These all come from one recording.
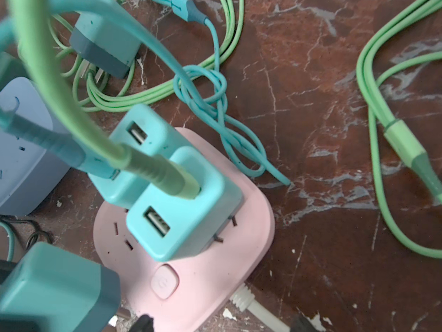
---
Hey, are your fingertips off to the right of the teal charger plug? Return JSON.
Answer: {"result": true}
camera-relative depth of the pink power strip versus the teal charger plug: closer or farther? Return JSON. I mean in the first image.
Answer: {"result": "farther"}
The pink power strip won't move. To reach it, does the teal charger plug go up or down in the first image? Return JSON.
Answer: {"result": "down"}
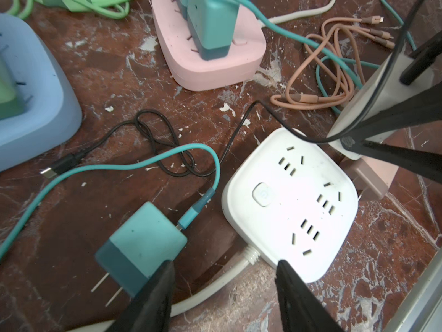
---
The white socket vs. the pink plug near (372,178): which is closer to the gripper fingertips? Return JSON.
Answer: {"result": "white socket"}
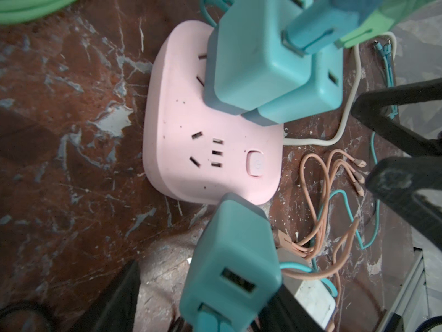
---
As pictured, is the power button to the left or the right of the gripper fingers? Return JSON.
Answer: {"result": "right"}
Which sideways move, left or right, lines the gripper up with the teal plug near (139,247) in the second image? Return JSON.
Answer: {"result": "left"}
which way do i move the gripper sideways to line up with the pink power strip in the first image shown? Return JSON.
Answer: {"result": "left"}
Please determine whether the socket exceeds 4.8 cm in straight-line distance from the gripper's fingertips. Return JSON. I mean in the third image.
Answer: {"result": true}
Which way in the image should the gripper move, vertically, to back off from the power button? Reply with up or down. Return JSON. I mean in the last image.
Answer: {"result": "down"}
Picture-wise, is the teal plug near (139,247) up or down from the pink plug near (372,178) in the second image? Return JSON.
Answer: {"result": "down"}
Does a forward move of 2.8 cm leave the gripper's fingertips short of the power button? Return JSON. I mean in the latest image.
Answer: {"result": true}
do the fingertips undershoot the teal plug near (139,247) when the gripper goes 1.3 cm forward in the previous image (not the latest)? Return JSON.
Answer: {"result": true}
